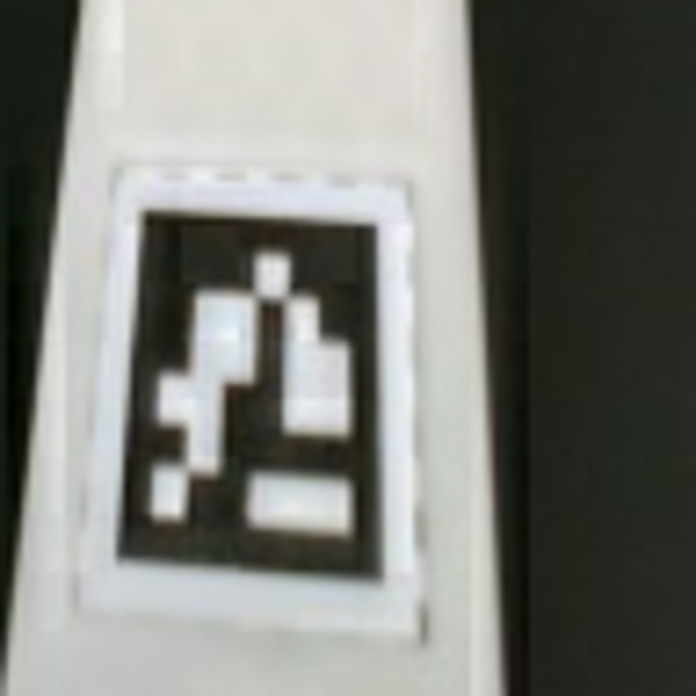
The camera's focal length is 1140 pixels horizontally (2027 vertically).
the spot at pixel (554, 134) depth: 19.6 centimetres
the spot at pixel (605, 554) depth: 17.2 centimetres
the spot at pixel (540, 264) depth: 18.7 centimetres
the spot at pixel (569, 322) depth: 18.4 centimetres
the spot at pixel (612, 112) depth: 19.8 centimetres
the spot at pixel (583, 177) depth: 19.3 centimetres
